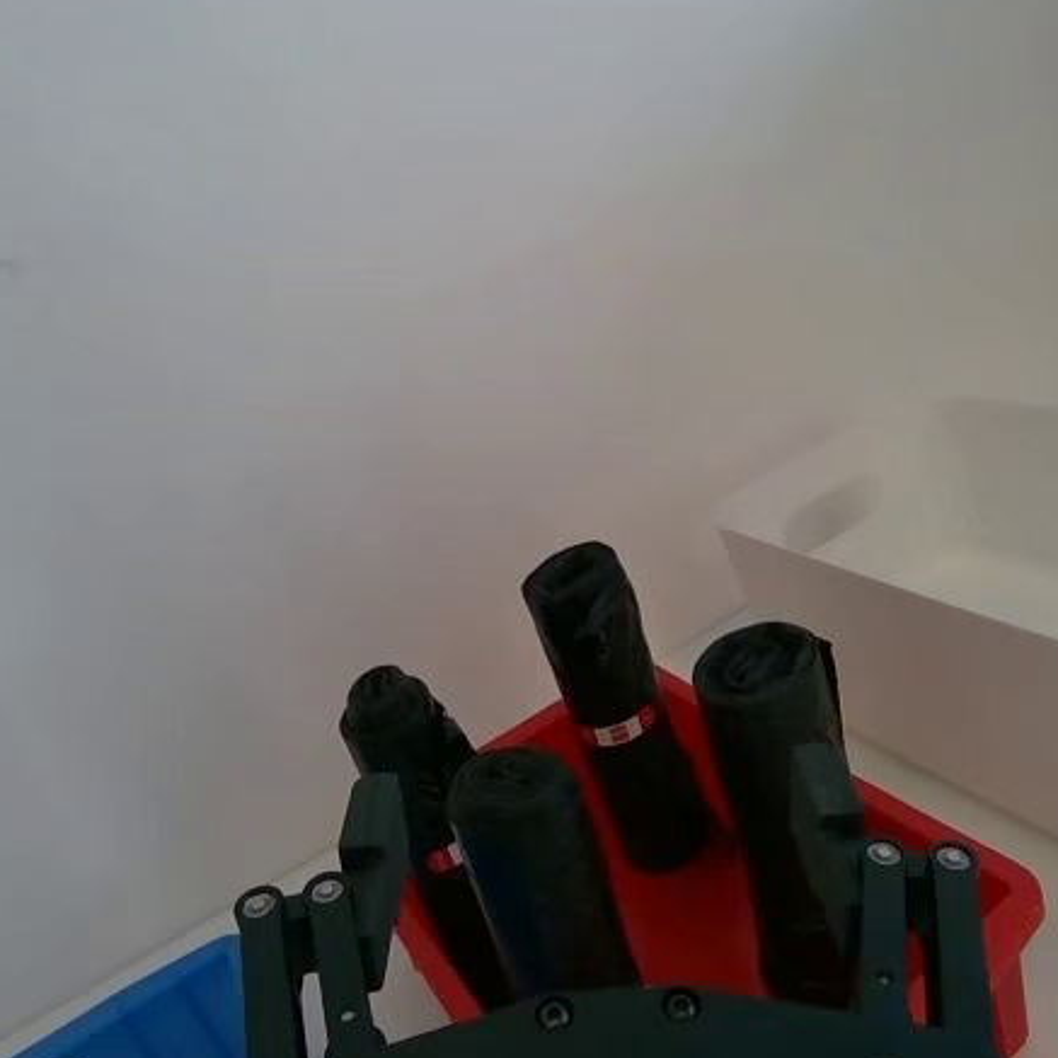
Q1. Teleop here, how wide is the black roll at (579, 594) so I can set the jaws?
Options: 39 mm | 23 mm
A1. 39 mm

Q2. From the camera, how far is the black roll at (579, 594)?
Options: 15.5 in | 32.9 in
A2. 15.5 in

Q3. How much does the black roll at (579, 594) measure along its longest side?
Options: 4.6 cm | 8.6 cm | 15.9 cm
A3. 15.9 cm

